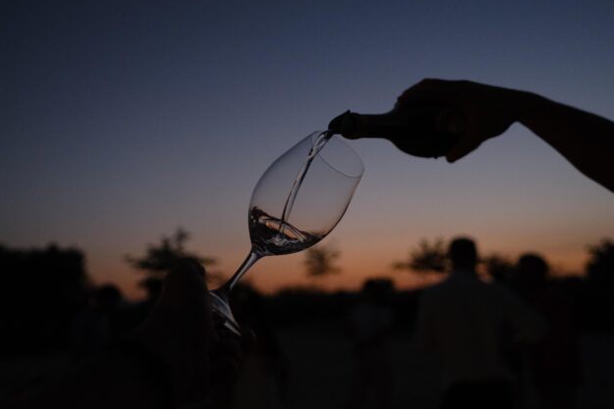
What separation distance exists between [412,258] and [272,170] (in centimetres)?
5281

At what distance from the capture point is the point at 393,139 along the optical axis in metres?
1.55

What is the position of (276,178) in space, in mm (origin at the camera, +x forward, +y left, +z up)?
(1329, 81, 69)

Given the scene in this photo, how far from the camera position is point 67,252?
138ft

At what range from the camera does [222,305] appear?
1.23m

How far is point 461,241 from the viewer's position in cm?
498

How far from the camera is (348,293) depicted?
114ft

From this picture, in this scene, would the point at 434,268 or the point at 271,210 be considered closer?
the point at 271,210

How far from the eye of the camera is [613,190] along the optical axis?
1316 mm

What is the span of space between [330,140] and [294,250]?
32cm

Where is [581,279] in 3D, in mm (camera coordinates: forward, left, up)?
(26150, -14315, -3887)

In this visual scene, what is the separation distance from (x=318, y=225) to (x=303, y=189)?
0.37ft

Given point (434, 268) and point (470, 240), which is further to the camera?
point (434, 268)

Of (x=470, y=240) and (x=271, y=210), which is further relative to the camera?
(x=470, y=240)

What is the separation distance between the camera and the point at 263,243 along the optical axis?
1.40m

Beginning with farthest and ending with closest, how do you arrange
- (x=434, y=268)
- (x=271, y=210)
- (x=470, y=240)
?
(x=434, y=268)
(x=470, y=240)
(x=271, y=210)

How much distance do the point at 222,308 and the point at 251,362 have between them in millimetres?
5440

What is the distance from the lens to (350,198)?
55.3 inches

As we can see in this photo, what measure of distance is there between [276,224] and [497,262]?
5468cm

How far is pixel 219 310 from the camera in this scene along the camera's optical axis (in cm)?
119

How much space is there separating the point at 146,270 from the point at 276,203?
41.6m

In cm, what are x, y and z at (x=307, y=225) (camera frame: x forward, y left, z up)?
(136, 0, -6)

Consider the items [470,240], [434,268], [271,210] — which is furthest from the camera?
[434,268]
